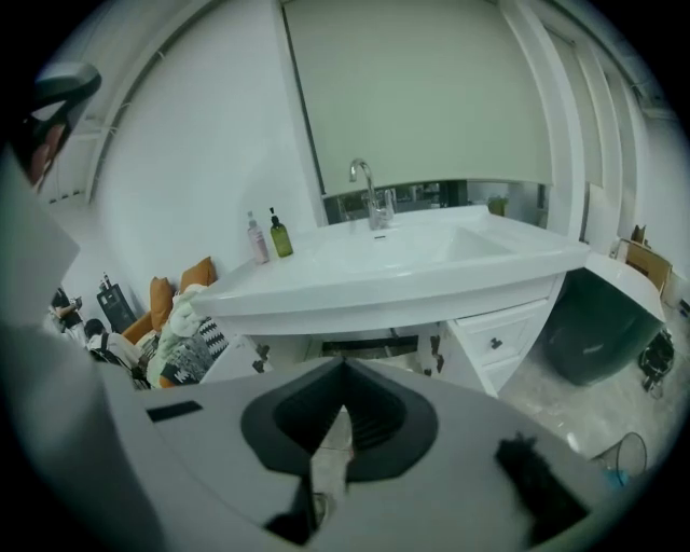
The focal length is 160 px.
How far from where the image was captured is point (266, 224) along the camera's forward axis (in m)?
0.717

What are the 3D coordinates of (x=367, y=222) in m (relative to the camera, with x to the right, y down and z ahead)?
(0.076, -0.231, 0.658)

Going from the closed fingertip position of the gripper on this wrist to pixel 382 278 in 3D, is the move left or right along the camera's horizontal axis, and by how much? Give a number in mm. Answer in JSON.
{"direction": "right", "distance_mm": 56}

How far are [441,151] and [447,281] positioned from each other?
81.1cm

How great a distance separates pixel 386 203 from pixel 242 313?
0.543 meters

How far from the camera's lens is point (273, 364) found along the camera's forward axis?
545mm

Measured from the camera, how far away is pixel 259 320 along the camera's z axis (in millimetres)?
354

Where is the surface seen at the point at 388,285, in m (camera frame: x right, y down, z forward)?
(0.059, 0.011, 0.237)

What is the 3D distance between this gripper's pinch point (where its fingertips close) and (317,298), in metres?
0.160

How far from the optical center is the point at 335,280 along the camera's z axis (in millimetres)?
248

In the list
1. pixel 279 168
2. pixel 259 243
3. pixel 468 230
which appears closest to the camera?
pixel 468 230

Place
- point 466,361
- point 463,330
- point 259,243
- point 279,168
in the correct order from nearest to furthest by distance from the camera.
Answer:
point 466,361, point 463,330, point 259,243, point 279,168

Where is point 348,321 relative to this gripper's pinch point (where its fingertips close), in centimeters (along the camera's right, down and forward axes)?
(0.7, 3.8, 22.1)

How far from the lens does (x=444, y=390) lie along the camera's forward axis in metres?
0.061

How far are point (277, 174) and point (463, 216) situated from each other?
817 millimetres

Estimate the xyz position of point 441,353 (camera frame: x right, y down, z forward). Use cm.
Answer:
(22.9, 18.6, 35.0)

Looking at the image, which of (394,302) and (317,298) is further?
(394,302)

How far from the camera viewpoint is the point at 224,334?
407 millimetres

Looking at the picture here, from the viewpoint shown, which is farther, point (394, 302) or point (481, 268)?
point (394, 302)

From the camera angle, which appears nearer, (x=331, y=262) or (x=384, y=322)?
(x=384, y=322)

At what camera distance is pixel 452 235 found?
52.8cm

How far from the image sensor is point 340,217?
2.829ft

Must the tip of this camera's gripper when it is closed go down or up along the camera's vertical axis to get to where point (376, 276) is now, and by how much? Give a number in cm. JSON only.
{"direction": "up", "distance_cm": 5.5}

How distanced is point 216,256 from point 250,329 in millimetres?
768

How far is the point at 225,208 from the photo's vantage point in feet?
2.276

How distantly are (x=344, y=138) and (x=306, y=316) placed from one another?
0.832m

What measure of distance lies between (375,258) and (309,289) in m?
0.374
